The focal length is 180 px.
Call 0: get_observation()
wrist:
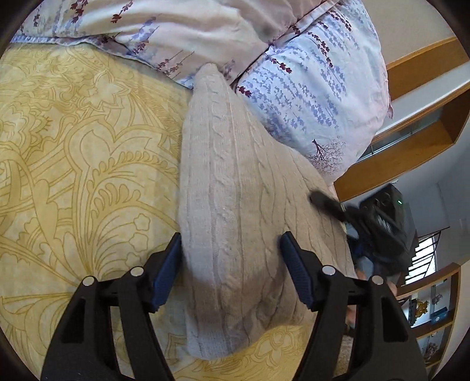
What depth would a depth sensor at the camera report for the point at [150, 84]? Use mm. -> 147 mm.
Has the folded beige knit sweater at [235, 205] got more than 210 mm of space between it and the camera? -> No
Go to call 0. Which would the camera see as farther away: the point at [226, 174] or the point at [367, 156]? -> I think the point at [367, 156].
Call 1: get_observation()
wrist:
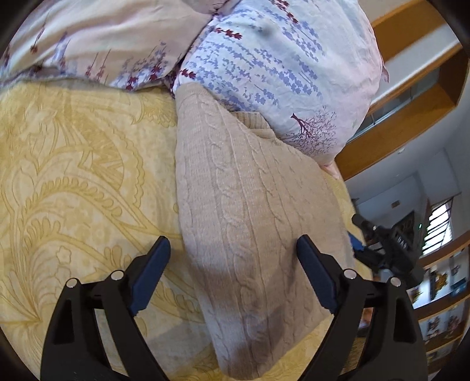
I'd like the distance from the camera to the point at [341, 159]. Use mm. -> The point at [341, 159] sits about 1489 mm away.
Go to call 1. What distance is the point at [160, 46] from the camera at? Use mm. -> It's roughly 128 mm from the lens.
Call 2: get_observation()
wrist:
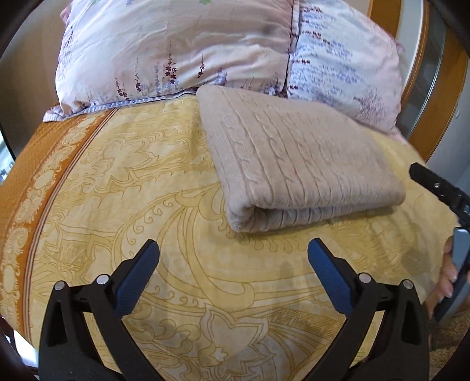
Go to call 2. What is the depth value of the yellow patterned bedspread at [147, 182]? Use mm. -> It's 165 mm away.
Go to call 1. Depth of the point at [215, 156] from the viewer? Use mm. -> It's about 122 mm away.
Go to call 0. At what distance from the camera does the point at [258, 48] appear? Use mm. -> That's 187 mm.
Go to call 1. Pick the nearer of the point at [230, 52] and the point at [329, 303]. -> The point at [329, 303], it seems.
